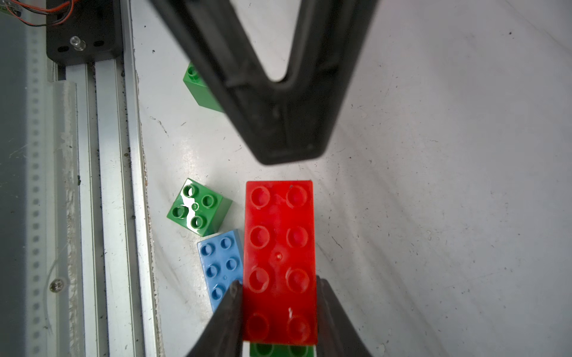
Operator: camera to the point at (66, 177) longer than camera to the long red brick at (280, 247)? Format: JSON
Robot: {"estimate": true}
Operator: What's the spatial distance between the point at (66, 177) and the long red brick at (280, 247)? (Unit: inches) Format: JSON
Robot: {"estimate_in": 8.9}
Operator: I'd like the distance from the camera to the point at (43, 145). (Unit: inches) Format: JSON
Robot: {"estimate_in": 7.6}
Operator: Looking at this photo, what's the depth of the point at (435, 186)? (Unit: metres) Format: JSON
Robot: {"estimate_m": 0.201}
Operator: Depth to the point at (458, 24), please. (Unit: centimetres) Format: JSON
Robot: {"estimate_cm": 23.7}
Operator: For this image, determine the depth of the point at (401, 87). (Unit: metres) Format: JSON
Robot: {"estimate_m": 0.219}
